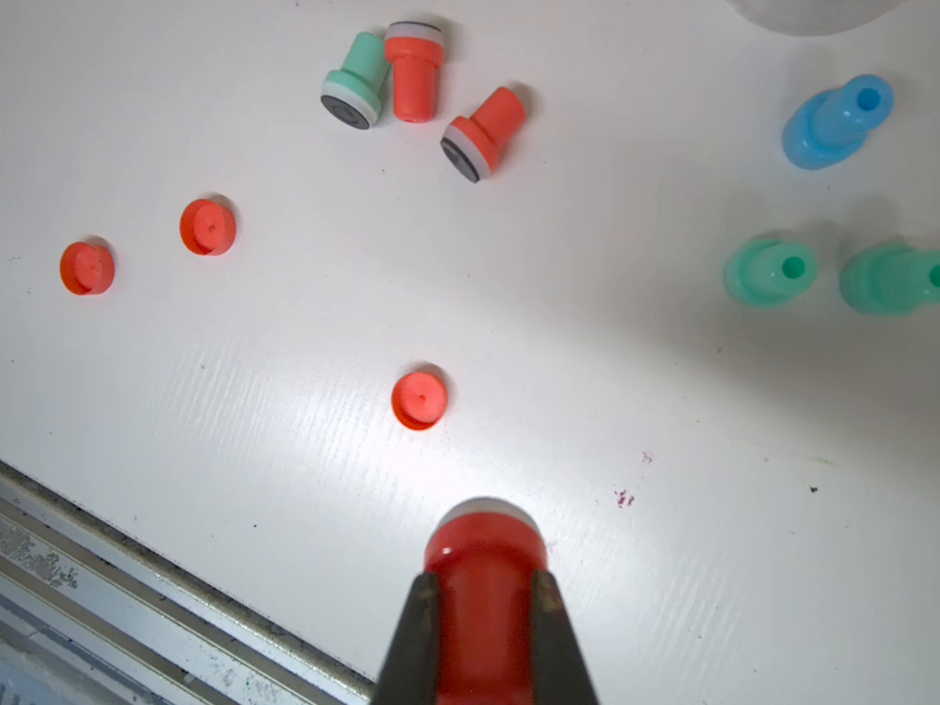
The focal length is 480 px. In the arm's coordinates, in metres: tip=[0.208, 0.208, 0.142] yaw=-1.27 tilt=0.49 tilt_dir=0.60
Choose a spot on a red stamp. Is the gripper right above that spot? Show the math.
Red stamp: at (480, 627)
Spot straight below the gripper: (529, 447)
Offset right in the picture: about 0.001 m
Offset up in the picture: about 0.006 m (as if seen from straight overhead; perspective puts the point's pixel below the landing spot)
Picture right, in the arm's axes = (cos(yaw), sin(yaw)) = (cos(-1.27), sin(-1.27)) = (0.296, -0.955)
Picture up, in the arm's axes = (-sin(yaw), cos(yaw)) = (0.955, 0.296)
Move = offset right * picture right + offset up * picture up = 0.001 * (0.296, -0.955) + 0.006 * (0.955, 0.296) = (0.006, 0.001) m
Goal = tip + move = (0.208, 0.208) + (0.006, 0.001) = (0.214, 0.209) m
Distance to move = sqrt(0.006^2 + 0.001^2) = 0.006 m
Lined up (within 0.02 m)? 0.006 < 0.02, so yes
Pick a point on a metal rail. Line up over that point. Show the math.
Metal rail: at (118, 551)
Spot straight below the gripper: (529, 447)
Offset right in the picture: about -0.225 m
Offset up in the picture: about -0.063 m
Picture right, in the arm's axes = (cos(yaw), sin(yaw)) = (cos(-1.27), sin(-1.27)) = (0.296, -0.955)
Picture up, in the arm's axes = (-sin(yaw), cos(yaw)) = (0.955, 0.296)
Move = offset right * picture right + offset up * picture up = -0.225 * (0.296, -0.955) + (-0.063) * (0.955, 0.296) = (-0.127, 0.196) m
Goal = tip + move = (0.208, 0.208) + (-0.127, 0.196) = (0.081, 0.404) m
Distance to move = sqrt((-0.127)^2 + 0.196^2) = 0.234 m
Already lined up (within 0.02 m)? 0.234 >= 0.02, so no
